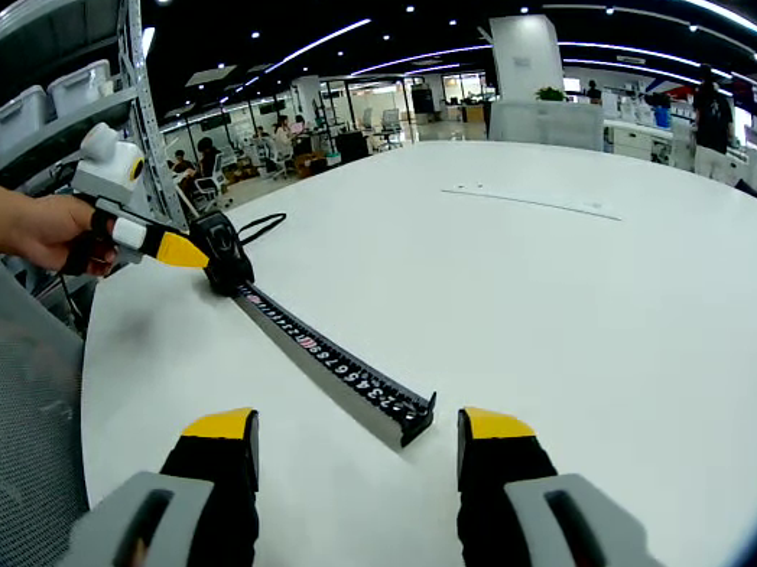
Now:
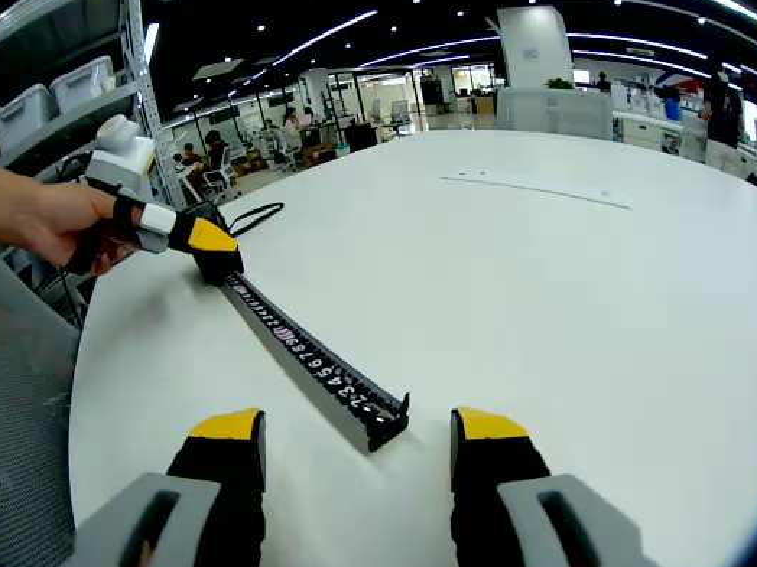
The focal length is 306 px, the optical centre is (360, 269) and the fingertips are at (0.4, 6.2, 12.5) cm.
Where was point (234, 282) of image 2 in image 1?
[247, 291]
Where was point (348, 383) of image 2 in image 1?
[376, 385]
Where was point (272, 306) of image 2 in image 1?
[290, 315]
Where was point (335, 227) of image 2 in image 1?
[341, 238]
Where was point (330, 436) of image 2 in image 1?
[356, 436]
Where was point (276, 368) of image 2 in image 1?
[300, 375]
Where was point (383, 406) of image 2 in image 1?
[411, 405]
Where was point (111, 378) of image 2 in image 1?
[123, 387]
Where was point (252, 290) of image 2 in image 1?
[266, 300]
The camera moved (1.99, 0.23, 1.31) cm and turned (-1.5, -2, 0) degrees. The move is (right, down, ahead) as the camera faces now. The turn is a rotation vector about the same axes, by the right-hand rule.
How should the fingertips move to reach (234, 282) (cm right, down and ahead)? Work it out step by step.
In image 1: (247, 291)
Lens distortion: too large to triangulate
Depth: about 28.0 cm
Right of the camera: about -12.3 cm
Down from the camera: about 1.3 cm
Offset = (right, down, depth) - fingertips = (-12.3, 1.3, 28.0) - (0.4, 6.2, 12.5) = (-12.7, -4.9, 15.5) cm
Between the fingers? no
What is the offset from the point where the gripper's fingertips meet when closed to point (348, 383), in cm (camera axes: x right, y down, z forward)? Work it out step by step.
In image 1: (376, 385)
Lens distortion: small
Without the rotation = (376, 385) rotated by (1.5, 2, 0) degrees = (387, 376)
Shift in x = 387 - 348 = 39 px
Pixels from centre = 387 - 360 = 27 px
Depth = (focal length * move right - pixels from centre * move ahead) / shift = (306 * 1.99 - 27 * 1.31) / 39 = (608.94 - 35.37) / 39 = 573.57 / 39 = 14.7 cm
Right of the camera: about -0.6 cm
Down from the camera: about 5.8 cm
Offset = (right, down, depth) - fingertips = (-0.6, 5.8, 14.7) - (0.4, 6.2, 12.5) = (-1.0, -0.4, 2.2) cm
Between the fingers? no
